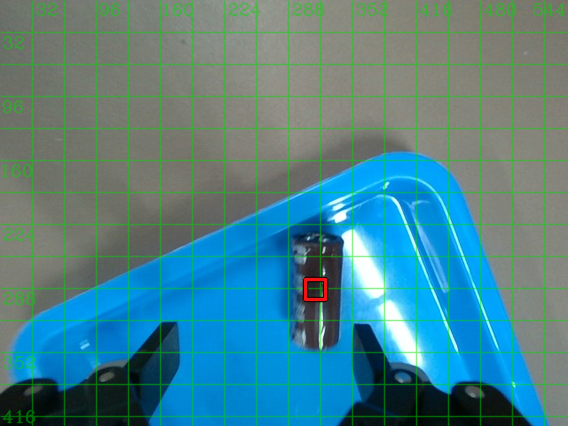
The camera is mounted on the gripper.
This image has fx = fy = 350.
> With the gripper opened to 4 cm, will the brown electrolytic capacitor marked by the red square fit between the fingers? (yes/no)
Yes
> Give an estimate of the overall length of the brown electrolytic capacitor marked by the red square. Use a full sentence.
End to end, the brown electrolytic capacitor marked by the red square spans about 6.6 cm.
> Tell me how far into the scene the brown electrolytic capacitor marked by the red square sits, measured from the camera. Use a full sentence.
The brown electrolytic capacitor marked by the red square sits 18.6 cm from the camera.
